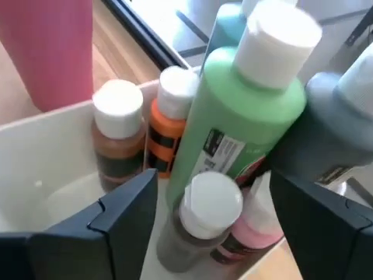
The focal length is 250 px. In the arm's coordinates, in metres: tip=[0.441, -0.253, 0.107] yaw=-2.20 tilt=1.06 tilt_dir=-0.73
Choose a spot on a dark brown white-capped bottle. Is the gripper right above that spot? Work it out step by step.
Dark brown white-capped bottle: at (201, 222)
Going straight down, the gripper lands at: (215, 191)
Offset right in the picture: about -0.006 m
Offset up in the picture: about -0.013 m
Picture right, in the arm's axes = (cos(yaw), sin(yaw)) = (cos(-2.20), sin(-2.20)) = (-0.589, -0.808)
Picture up, in the arm's axes = (-sin(yaw), cos(yaw)) = (0.808, -0.589)
Move = offset right * picture right + offset up * picture up = -0.006 * (-0.589, -0.808) + (-0.013) * (0.808, -0.589) = (-0.007, 0.013) m
Goal = tip + move = (0.441, -0.253) + (-0.007, 0.013) = (0.434, -0.240) m
Distance to move = sqrt((-0.007)^2 + 0.013^2) = 0.015 m
Lined up (within 0.02 m)? 0.015 < 0.02, so yes
